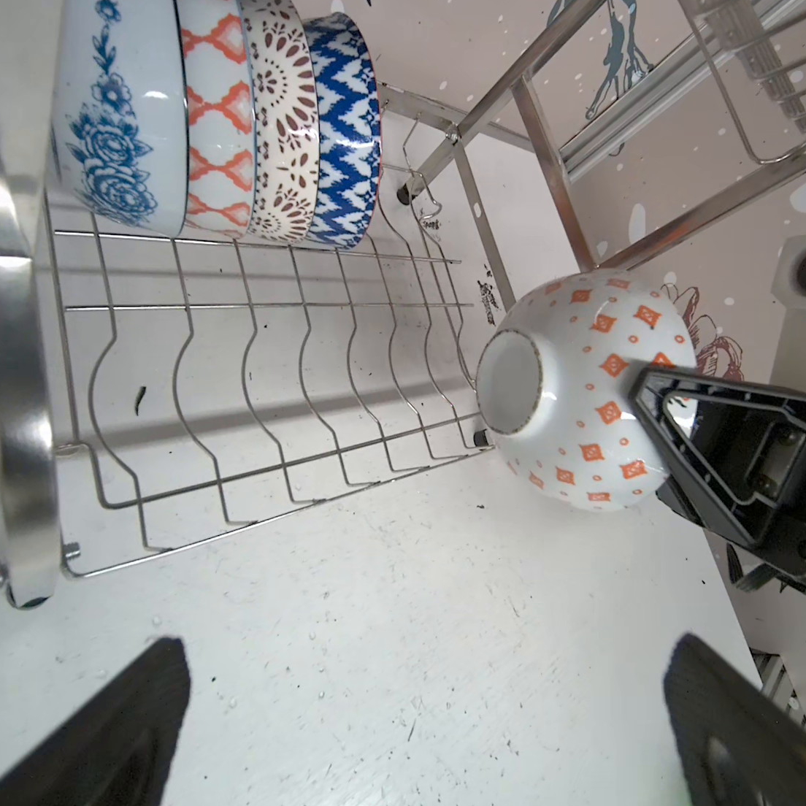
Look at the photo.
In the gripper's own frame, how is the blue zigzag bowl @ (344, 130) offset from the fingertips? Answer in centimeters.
Left by 3.4 cm / up by 8.0 cm / forward by 19.4 cm
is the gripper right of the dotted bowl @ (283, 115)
Yes
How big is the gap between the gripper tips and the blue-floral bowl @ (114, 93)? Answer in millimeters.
193 mm
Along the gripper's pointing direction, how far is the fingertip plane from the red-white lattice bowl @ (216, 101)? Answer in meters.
0.151 m
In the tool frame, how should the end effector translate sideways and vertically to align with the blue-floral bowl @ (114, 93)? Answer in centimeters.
Left by 10.5 cm / up by 9.3 cm
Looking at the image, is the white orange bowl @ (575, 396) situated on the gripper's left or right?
Right
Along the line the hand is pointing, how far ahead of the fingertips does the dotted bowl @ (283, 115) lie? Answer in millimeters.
176 mm
